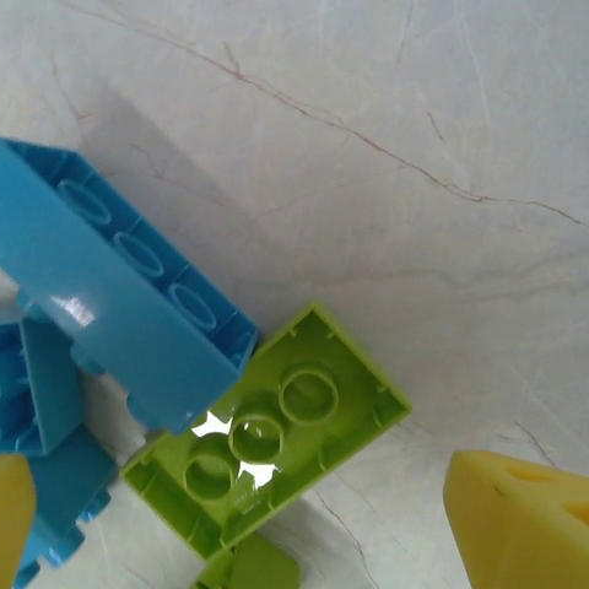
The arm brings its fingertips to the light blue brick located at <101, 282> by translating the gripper 2.5 cm to the left, 3.5 cm up and 1.4 cm forward.
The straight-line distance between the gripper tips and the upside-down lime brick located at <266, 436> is 2.4 cm.
